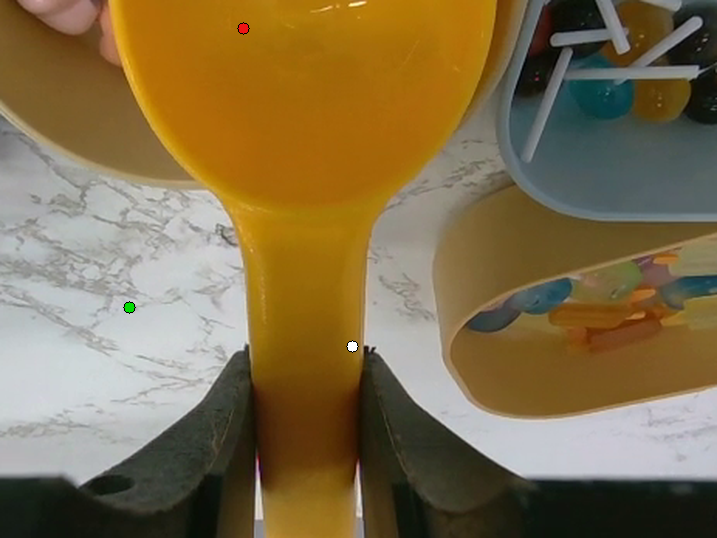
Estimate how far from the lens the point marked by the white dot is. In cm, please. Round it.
12

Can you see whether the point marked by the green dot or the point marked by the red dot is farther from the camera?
point marked by the green dot

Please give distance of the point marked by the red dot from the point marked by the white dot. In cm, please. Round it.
6

